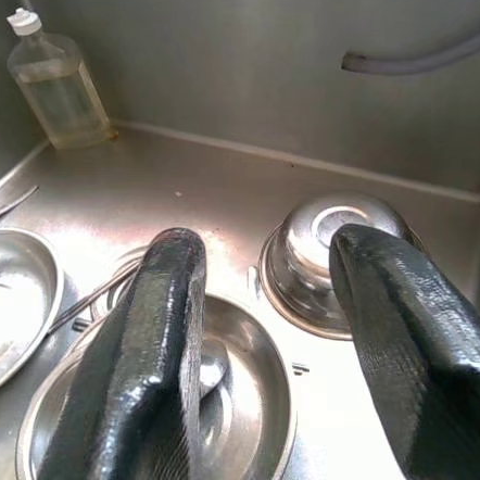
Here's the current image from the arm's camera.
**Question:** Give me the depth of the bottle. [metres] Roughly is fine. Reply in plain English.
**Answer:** About 0.50 m.

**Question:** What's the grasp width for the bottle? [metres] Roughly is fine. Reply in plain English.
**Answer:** Roughly 0.08 m.

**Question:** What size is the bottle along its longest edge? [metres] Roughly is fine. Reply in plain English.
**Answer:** close to 0.17 m

